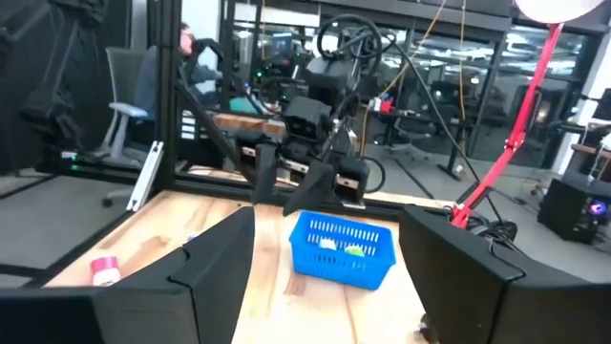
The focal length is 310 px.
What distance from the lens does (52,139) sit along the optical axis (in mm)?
658

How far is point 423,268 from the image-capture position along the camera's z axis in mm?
89

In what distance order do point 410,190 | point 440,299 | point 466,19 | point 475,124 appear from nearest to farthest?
point 440,299, point 410,190, point 466,19, point 475,124

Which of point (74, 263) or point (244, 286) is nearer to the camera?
point (244, 286)

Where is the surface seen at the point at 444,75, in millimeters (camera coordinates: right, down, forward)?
(1994, -1330, 4374)

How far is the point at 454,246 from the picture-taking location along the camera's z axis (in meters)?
0.07

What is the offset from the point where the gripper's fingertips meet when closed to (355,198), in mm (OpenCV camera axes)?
(56, 19, 288)

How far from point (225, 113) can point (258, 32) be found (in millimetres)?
2112

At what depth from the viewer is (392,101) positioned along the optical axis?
3.96m

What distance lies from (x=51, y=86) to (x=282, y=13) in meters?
3.35

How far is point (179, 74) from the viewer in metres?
0.61

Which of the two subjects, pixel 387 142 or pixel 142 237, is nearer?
pixel 142 237

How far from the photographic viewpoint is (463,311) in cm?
7.1

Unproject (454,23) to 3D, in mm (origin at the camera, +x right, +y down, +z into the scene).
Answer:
(2050, -1970, 4169)

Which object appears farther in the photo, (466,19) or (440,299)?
(466,19)

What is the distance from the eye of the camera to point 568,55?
4.35 metres

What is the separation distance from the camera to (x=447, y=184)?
3.59 meters

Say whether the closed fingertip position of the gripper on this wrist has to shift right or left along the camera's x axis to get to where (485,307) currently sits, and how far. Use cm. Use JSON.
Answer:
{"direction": "right", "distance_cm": 2.7}

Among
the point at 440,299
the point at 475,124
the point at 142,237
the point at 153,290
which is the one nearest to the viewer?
the point at 153,290

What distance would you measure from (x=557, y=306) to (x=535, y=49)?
18.739 feet

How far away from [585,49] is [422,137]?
2505 millimetres

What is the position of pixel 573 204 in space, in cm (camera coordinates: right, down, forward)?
(237.2, 31.6, 270.0)

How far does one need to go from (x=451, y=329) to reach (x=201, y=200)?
0.63m

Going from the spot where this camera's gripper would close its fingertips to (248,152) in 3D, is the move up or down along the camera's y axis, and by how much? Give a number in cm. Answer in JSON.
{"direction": "up", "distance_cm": 4.1}

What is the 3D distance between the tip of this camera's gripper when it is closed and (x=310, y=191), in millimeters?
268

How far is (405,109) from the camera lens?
4.03 m

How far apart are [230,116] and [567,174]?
3338 millimetres
